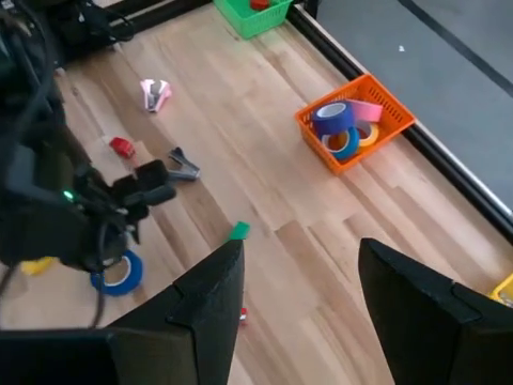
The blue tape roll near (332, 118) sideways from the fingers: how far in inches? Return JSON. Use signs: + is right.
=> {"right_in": 2.9}
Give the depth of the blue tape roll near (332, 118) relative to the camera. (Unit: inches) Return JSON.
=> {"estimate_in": 19.5}
